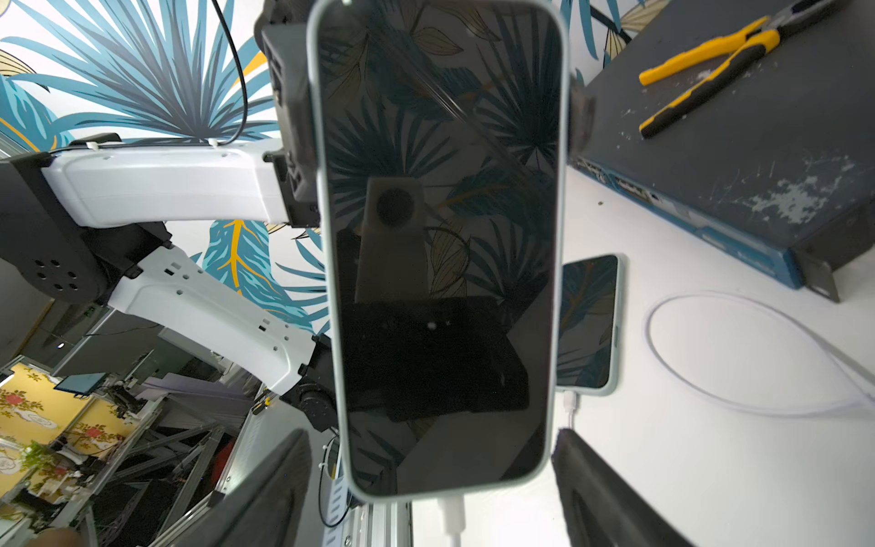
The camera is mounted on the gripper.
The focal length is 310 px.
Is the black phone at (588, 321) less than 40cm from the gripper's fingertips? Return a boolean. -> true
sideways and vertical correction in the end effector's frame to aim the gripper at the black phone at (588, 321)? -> 15.9cm right; 9.7cm down
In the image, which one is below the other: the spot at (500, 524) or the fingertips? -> the spot at (500, 524)
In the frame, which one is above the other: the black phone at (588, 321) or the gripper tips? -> the black phone at (588, 321)
